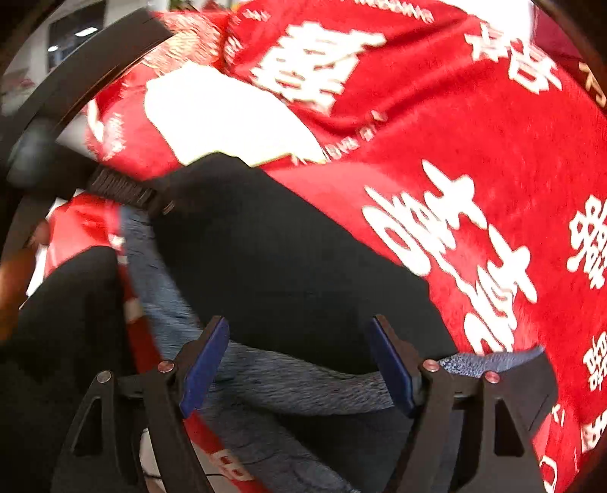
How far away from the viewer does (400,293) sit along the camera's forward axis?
175 mm

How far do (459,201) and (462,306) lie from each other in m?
0.221

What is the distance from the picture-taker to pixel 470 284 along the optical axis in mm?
262

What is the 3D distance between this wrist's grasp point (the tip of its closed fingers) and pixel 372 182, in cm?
32.5

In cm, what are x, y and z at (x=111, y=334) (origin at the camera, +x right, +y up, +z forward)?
(-16.9, -6.9, 15.6)

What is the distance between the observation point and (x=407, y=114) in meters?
0.380

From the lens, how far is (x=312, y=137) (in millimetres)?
444

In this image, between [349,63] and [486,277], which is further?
[349,63]

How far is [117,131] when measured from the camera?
0.364 m

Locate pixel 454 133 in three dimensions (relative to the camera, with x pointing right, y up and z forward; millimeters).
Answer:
(297, 237, 322)

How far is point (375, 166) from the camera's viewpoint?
0.433 meters

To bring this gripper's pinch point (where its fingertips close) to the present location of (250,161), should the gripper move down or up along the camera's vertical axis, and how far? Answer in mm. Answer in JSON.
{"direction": "up", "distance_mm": 191}

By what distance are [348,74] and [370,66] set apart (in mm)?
62

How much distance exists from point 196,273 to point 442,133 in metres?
0.467

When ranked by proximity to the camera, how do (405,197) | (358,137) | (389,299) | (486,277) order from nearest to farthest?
(389,299) → (486,277) → (405,197) → (358,137)

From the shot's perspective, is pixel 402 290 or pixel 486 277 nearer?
pixel 402 290

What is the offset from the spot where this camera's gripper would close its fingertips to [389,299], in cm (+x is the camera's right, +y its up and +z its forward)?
(7.1, 0.5, 4.1)

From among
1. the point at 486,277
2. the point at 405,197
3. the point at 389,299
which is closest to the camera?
the point at 389,299

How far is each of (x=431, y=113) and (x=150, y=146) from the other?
1.751ft

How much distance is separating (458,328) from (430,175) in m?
0.301

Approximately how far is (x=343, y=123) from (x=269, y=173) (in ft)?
0.815

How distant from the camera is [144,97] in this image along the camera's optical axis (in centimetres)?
43.5

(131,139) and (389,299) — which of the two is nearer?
(389,299)

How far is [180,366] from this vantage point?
0.238ft

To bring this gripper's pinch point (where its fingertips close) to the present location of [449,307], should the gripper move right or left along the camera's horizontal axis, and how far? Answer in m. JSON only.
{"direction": "right", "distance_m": 0.173}

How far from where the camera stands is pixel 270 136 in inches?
14.96

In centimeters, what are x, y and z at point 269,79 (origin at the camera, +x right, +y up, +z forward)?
(-8.4, 55.0, 56.2)
